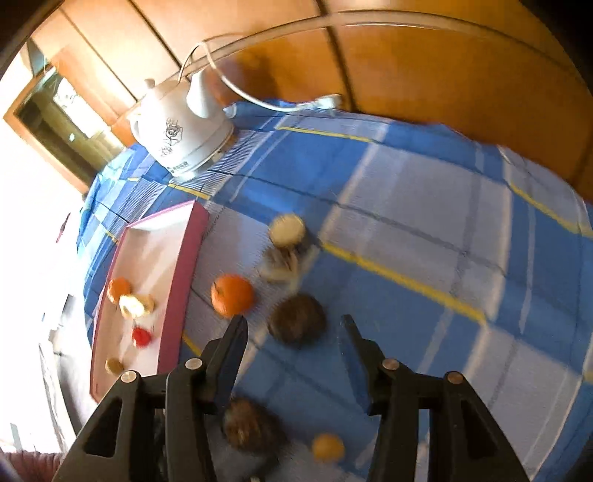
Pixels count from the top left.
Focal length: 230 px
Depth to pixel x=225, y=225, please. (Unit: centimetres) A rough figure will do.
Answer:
around 27 cm
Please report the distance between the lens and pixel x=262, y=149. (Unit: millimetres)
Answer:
around 312 mm
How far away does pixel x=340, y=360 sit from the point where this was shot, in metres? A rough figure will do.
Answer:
around 0.16 m
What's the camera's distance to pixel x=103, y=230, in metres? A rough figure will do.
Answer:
around 0.47 m
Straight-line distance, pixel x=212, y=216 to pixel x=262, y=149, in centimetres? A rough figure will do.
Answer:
around 13 cm
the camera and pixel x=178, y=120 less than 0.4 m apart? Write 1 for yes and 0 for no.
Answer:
1
